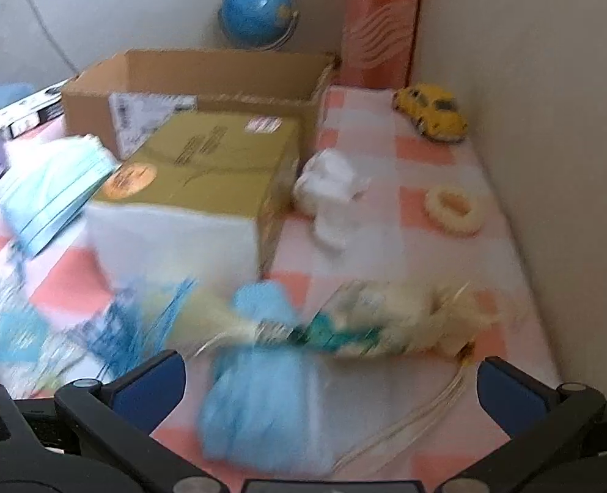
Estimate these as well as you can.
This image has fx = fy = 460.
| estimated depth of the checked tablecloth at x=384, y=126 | 46.0 cm. |
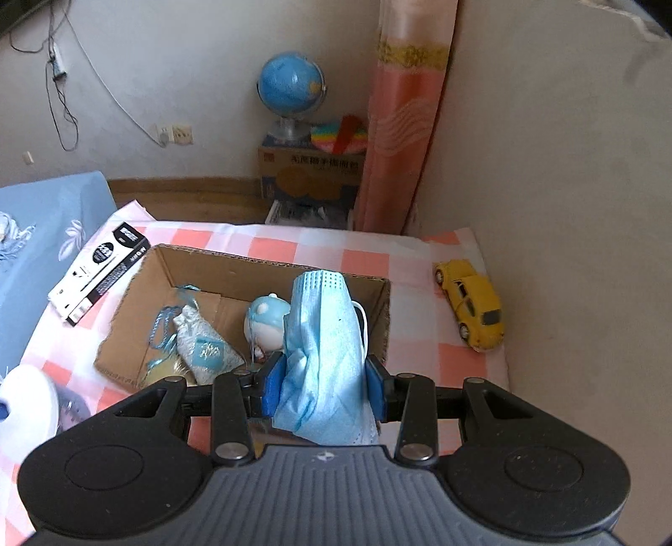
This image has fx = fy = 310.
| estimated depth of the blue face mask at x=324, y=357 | 12.3 cm. |
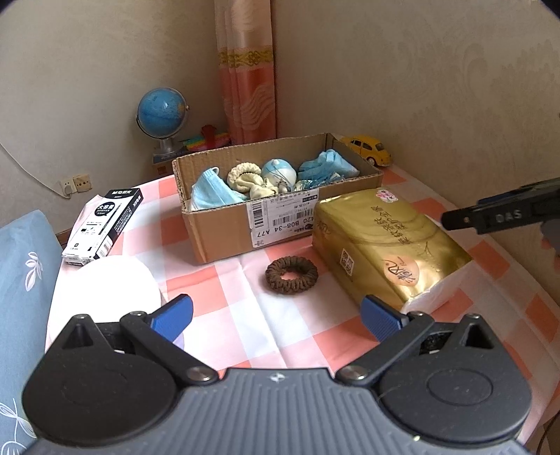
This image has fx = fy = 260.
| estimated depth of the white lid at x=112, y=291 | 15.9 cm. |
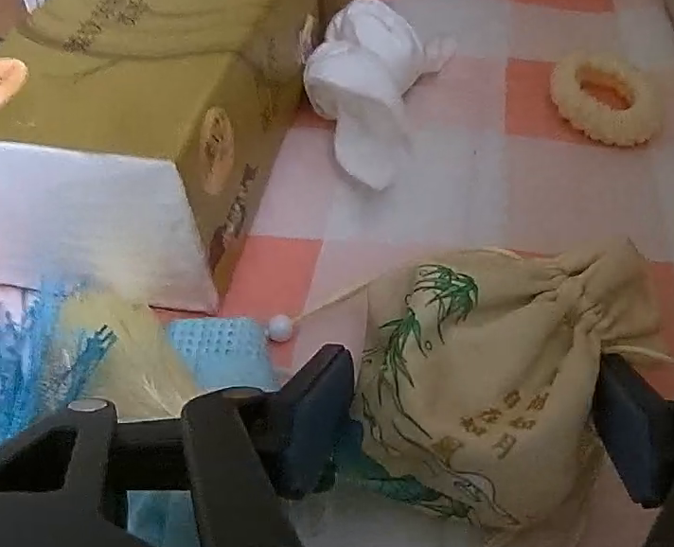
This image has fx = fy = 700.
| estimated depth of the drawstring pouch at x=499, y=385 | 12.3 cm. |
